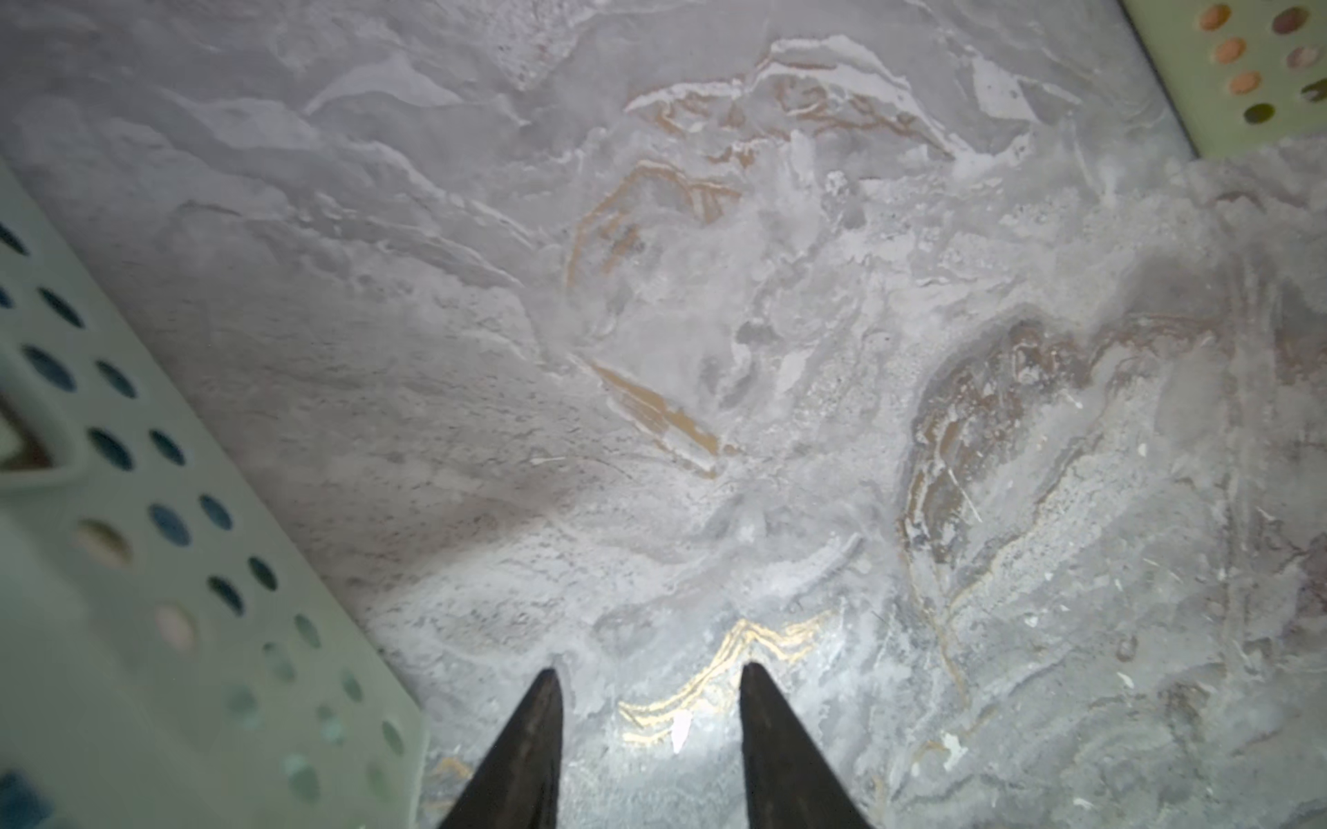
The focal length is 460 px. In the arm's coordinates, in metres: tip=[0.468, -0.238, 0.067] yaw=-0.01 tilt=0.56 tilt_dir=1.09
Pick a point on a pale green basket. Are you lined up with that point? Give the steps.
Pale green basket: pixel (1196, 32)
Going straight down, the gripper lands at: (600, 609)
Error right in the picture: about 0.244 m
Error up in the picture: about 0.204 m
Picture right, in the arm's axes = (cos(yaw), sin(yaw)) = (cos(-0.01), sin(-0.01)) = (1.000, -0.010)
Picture up, in the arm's axes = (-sin(yaw), cos(yaw)) = (0.010, 1.000)
Move = error right * picture right + error up * picture up = 0.244 * (1.000, -0.010) + 0.204 * (0.010, 1.000) = (0.246, 0.202) m
New position = tip + move = (0.468, -0.238) + (0.246, 0.202) = (0.714, -0.036) m
Length of the move = sqrt(0.246^2 + 0.202^2) = 0.318 m
Lined up (within 0.02 m)? 0.318 >= 0.02, so no
